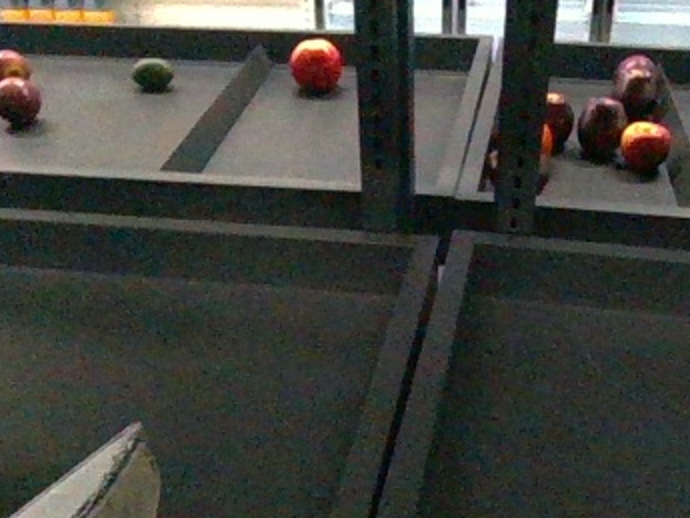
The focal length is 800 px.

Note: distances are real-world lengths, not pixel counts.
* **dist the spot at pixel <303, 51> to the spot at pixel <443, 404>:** 97 cm
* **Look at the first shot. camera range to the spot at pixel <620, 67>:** 146 cm
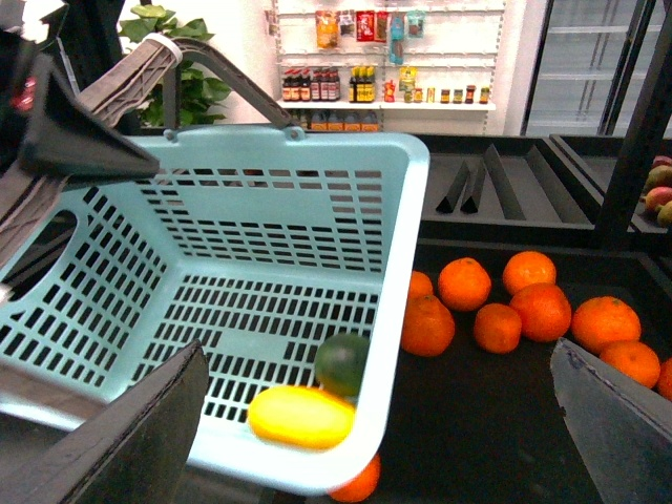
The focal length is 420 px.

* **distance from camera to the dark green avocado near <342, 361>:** 41 cm
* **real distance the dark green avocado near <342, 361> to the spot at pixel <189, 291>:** 25 cm
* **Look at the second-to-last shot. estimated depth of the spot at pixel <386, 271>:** 90 cm
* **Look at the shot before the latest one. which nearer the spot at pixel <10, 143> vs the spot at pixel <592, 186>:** The spot at pixel <592, 186>
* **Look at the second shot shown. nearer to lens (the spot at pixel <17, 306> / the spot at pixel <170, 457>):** The spot at pixel <170, 457>
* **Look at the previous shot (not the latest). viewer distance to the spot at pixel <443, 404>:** 70 cm
